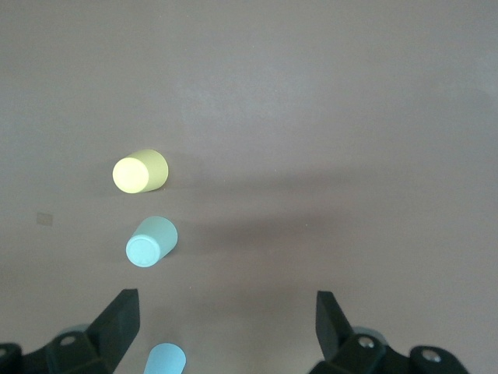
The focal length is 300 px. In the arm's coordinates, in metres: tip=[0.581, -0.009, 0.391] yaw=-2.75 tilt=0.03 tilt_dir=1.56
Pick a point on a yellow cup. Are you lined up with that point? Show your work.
Yellow cup: at (142, 171)
Going straight down, the gripper lands at: (245, 190)
Error right in the image ≈ -0.157 m
Error up in the image ≈ 0.044 m
Image right, in the arm's axes = (cos(yaw), sin(yaw)) = (cos(-2.75), sin(-2.75)) = (-0.924, -0.382)
Image up, in the arm's axes = (-sin(yaw), cos(yaw)) = (0.382, -0.924)
Move = error right · image right + error up · image up = -0.157 · (-0.924, -0.382) + 0.044 · (0.382, -0.924) = (0.162, 0.019) m
Target = tip + move = (0.581, -0.009) + (0.162, 0.019) = (0.743, 0.010) m
Length of the move = √(0.162² + 0.019²) = 0.163 m
Lined up (within 0.02 m)? 0.163 ≥ 0.02, so no
